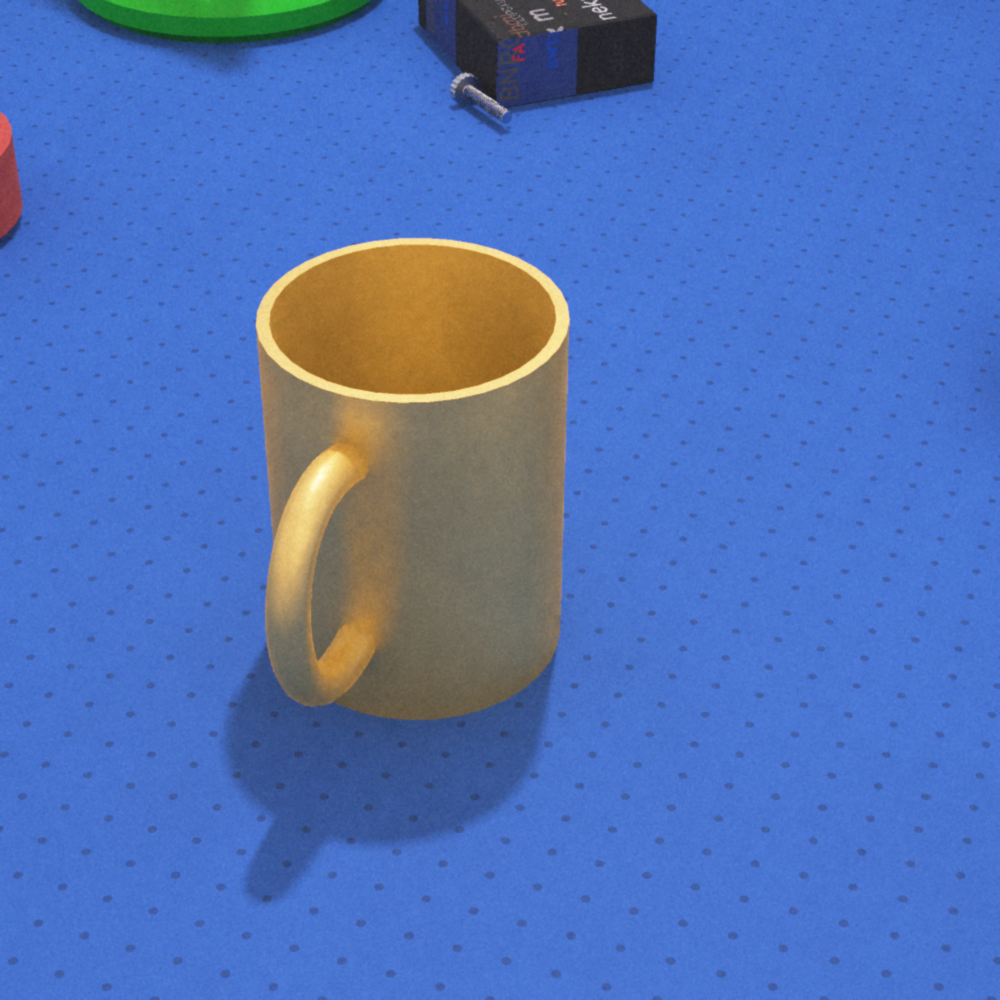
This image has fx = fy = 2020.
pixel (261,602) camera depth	53.1 centimetres.
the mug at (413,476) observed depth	45.1 centimetres.
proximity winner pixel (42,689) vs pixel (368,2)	Pixel (42,689).
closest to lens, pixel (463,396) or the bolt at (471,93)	Pixel (463,396).
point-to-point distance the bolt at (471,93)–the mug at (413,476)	34.2 centimetres.
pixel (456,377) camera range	51.6 centimetres.
